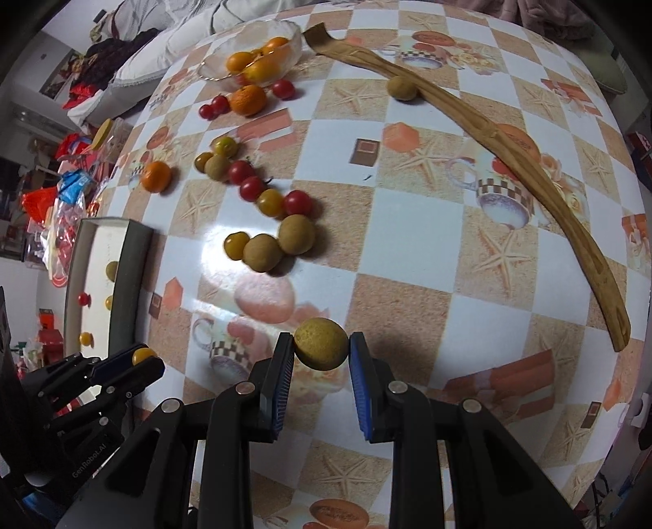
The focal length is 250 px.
The surface at (x=456, y=209) appears at a camera distance of 153mm.
From the viewpoint of this photo, the surface at (x=193, y=137) is 239mm away.
From the lens, the surface at (x=407, y=119) is about 169mm away.
The straight-line distance between the surface at (x=193, y=137) and the surface at (x=298, y=347) is 276mm.
Measured from the camera, the surface at (x=298, y=347) is 116mm away.
The surface at (x=500, y=205) lies at roughly 143mm from the camera.
